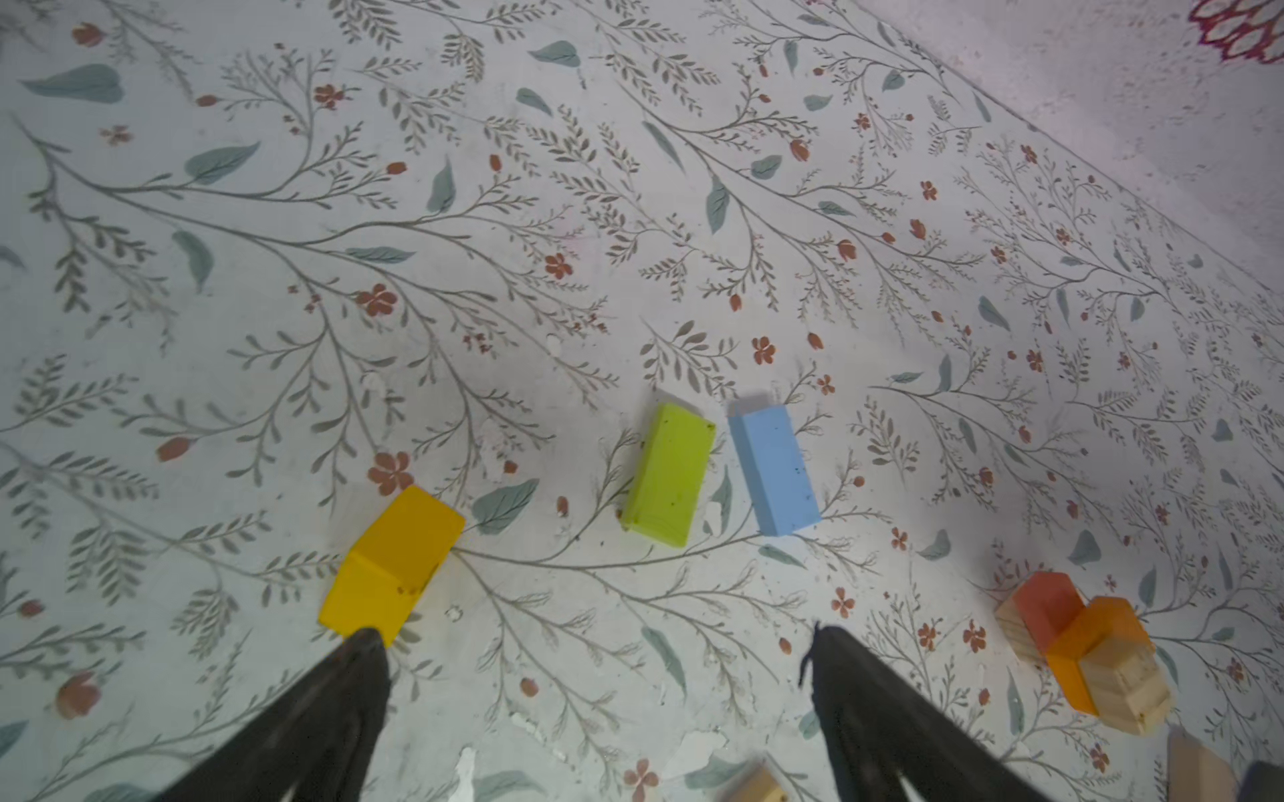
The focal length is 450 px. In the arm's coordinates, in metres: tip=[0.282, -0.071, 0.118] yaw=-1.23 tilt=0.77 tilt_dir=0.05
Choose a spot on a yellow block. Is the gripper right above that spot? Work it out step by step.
Yellow block: pixel (390, 566)
Where the gripper would land: (530, 589)
Gap right in the picture: about -0.054 m
Gap up in the picture: about 0.012 m
Picture right, in the arm's axes = (cos(yaw), sin(yaw)) = (cos(-1.23), sin(-1.23)) = (0.334, -0.942)
Picture up, in the arm's axes = (-sin(yaw), cos(yaw)) = (0.942, 0.334)
Move = gap right * picture right + gap up * picture up = -0.054 * (0.334, -0.942) + 0.012 * (0.942, 0.334) = (-0.007, 0.055) m
Goal = tip + move = (0.282, -0.071) + (-0.007, 0.055) = (0.275, -0.016) m
Distance to move = sqrt((-0.007)^2 + 0.055^2) = 0.055 m
Lined up (within 0.02 m)? 0.055 >= 0.02, so no
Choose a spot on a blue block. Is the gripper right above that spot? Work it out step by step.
Blue block: pixel (786, 510)
Where the gripper would land: (530, 589)
Gap right in the picture: about 0.128 m
Gap up in the picture: about 0.032 m
Picture right, in the arm's axes = (cos(yaw), sin(yaw)) = (cos(-1.23), sin(-1.23)) = (0.334, -0.942)
Picture up, in the arm's axes = (-sin(yaw), cos(yaw)) = (0.942, 0.334)
Move = gap right * picture right + gap up * picture up = 0.128 * (0.334, -0.942) + 0.032 * (0.942, 0.334) = (0.073, -0.110) m
Goal = tip + move = (0.282, -0.071) + (0.073, -0.110) = (0.355, -0.181) m
Distance to move = sqrt(0.073^2 + (-0.110)^2) = 0.132 m
Lined up (within 0.02 m)? 0.132 >= 0.02, so no
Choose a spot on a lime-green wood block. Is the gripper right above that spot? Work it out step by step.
Lime-green wood block: pixel (662, 502)
Where the gripper would land: (530, 589)
Gap right in the picture: about 0.059 m
Gap up in the picture: about 0.035 m
Picture right, in the arm's axes = (cos(yaw), sin(yaw)) = (cos(-1.23), sin(-1.23)) = (0.334, -0.942)
Picture up, in the arm's axes = (-sin(yaw), cos(yaw)) = (0.942, 0.334)
Move = gap right * picture right + gap up * picture up = 0.059 * (0.334, -0.942) + 0.035 * (0.942, 0.334) = (0.053, -0.044) m
Goal = tip + move = (0.282, -0.071) + (0.053, -0.044) = (0.335, -0.115) m
Distance to move = sqrt(0.053^2 + (-0.044)^2) = 0.069 m
Lined up (within 0.02 m)? 0.069 >= 0.02, so no
